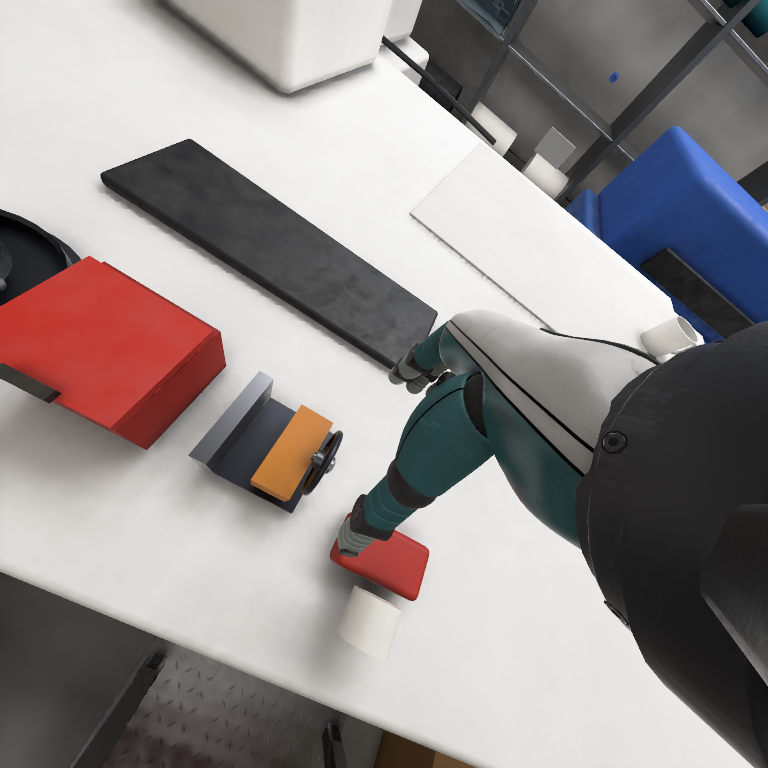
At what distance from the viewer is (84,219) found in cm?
39.1

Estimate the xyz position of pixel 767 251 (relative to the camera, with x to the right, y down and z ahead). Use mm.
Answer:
(1669, -577, 1224)

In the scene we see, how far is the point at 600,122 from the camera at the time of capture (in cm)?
239.1

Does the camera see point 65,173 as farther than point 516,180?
No

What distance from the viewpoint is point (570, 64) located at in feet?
8.492

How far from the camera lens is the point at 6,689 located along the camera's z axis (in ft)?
2.120

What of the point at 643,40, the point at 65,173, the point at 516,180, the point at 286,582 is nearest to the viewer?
the point at 286,582

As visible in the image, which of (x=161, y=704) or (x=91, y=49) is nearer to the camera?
(x=91, y=49)

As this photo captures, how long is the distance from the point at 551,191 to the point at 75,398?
144.57 inches

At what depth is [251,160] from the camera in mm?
563

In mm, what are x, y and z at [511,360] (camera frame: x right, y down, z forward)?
(35, -6, 76)

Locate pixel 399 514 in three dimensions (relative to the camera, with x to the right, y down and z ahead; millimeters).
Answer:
(6, 55, 118)

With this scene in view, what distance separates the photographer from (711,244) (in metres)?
1.276

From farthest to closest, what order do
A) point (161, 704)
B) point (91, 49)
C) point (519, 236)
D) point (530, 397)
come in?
point (519, 236), point (161, 704), point (91, 49), point (530, 397)

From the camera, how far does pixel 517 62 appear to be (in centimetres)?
269.8

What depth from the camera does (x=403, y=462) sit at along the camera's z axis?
0.341 ft

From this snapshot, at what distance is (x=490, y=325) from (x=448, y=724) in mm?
483

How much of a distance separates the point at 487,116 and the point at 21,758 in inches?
164.44

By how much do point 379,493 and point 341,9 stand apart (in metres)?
1.103

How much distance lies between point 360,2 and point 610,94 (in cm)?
337.2

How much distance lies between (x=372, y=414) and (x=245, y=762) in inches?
35.33

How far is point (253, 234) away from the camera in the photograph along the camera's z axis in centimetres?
46.8

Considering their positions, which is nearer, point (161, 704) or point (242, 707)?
point (161, 704)
